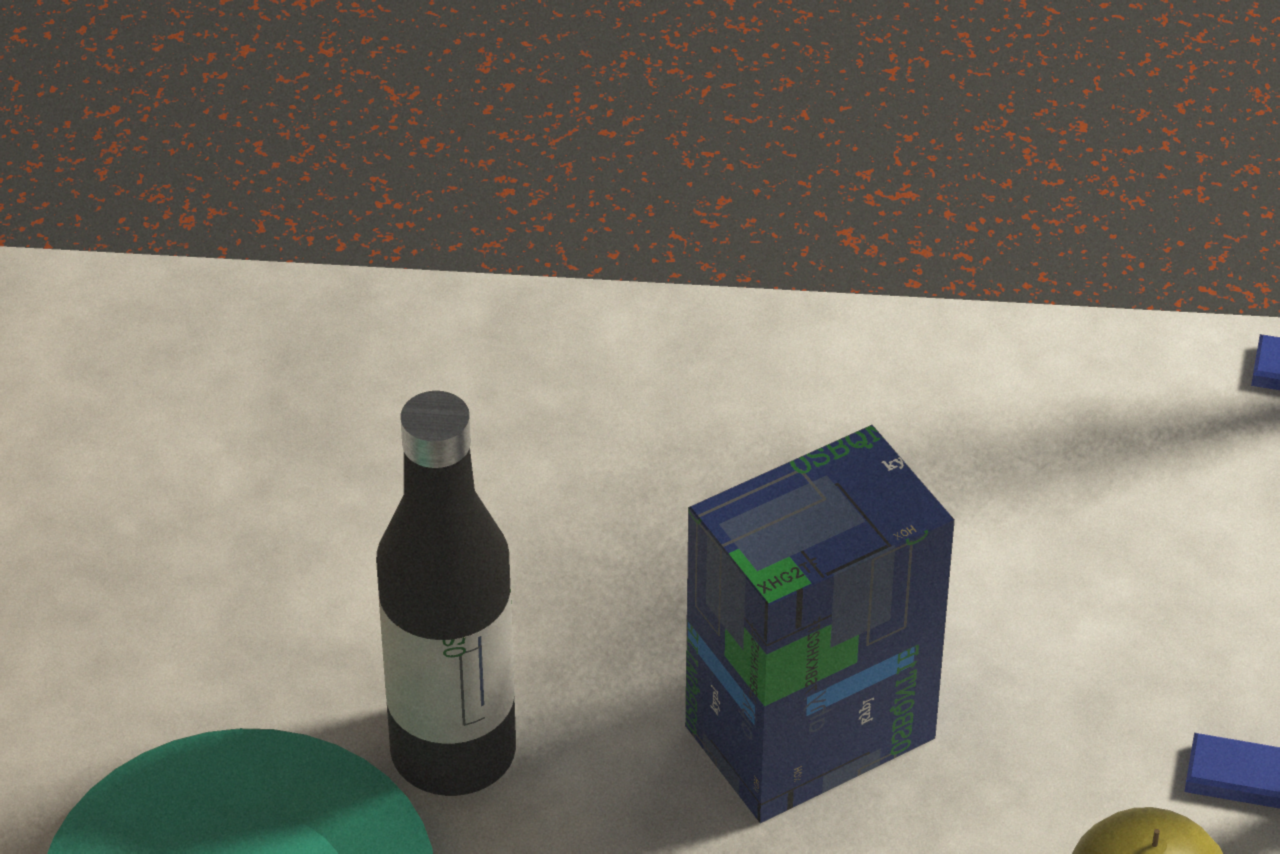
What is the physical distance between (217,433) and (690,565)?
0.329 metres

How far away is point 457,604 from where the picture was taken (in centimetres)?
178.7

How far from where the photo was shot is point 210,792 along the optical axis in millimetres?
1880

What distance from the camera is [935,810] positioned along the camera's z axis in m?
1.883

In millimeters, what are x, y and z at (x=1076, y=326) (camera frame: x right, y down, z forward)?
(228, -52, 2096)

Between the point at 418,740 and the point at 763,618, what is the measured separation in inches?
7.56

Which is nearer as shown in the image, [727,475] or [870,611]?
[870,611]

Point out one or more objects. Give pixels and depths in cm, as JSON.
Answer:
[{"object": "bottle", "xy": [445, 612], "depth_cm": 179.0}]

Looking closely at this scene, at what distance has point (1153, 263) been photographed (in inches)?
117.85

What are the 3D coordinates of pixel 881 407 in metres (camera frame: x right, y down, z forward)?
(0.124, -0.010, 2.057)

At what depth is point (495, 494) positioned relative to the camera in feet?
6.617

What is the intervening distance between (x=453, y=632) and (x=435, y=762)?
0.314 feet

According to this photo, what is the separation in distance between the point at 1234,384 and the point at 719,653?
0.377 meters

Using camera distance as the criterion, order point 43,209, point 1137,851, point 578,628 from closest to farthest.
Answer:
point 1137,851, point 578,628, point 43,209

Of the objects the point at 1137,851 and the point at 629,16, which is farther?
the point at 629,16

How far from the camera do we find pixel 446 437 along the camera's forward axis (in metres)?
1.730

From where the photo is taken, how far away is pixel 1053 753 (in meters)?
1.906

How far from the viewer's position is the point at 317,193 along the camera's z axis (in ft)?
9.986
